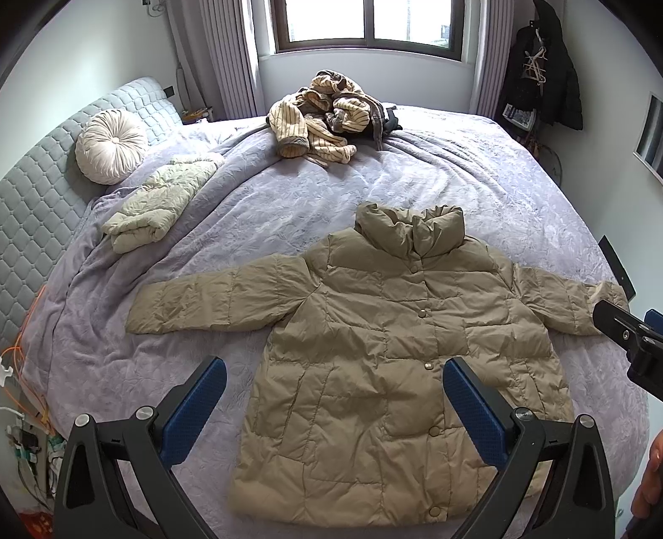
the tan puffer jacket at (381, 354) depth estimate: 355mm
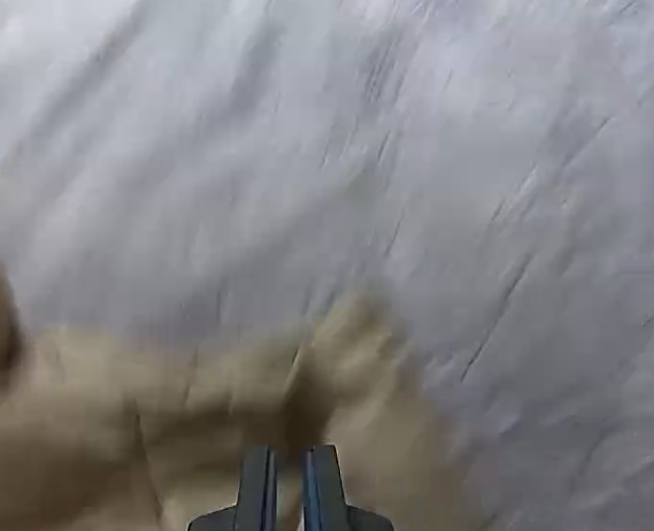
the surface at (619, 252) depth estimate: 195mm
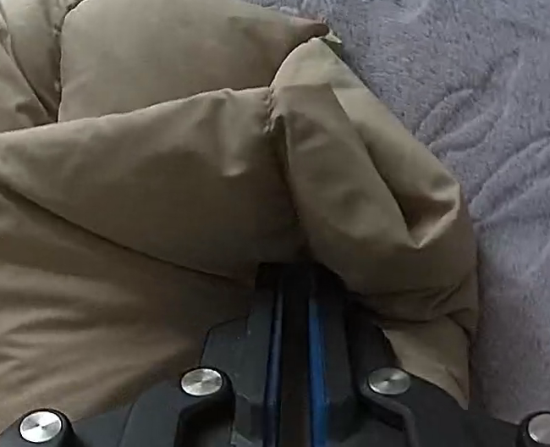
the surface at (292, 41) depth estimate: 118mm
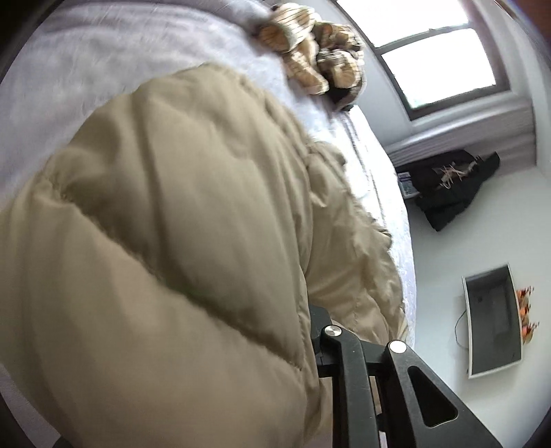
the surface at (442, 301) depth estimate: 1063mm
